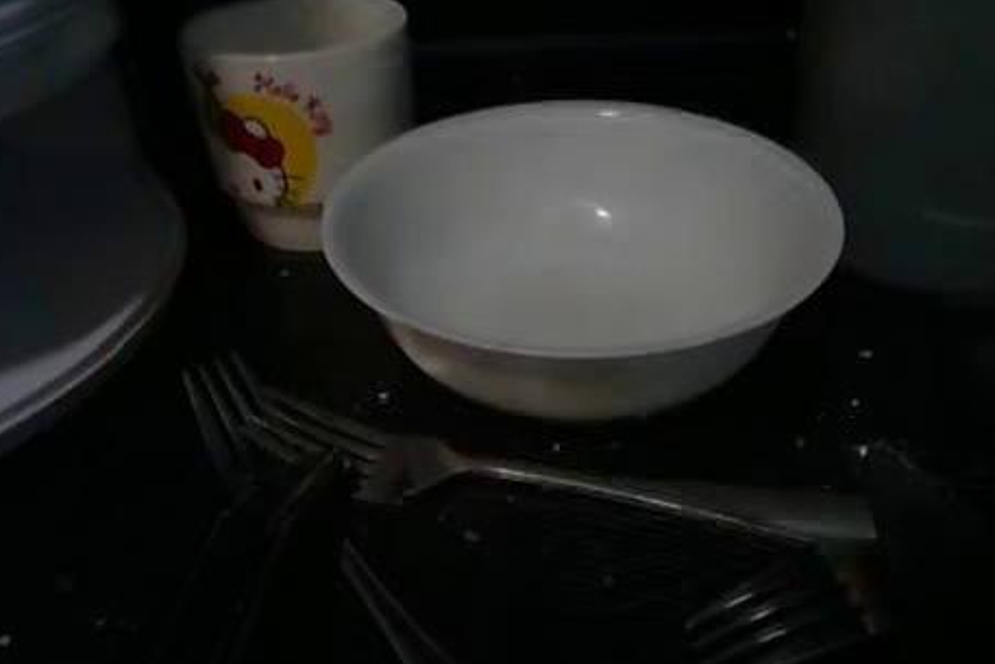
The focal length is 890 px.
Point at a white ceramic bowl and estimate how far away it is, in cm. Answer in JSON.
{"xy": [569, 257], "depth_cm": 31.6}
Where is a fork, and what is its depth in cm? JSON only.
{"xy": [399, 464], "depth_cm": 25.2}
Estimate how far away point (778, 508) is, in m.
0.24
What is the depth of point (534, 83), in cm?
39.0
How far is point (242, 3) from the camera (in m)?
0.34
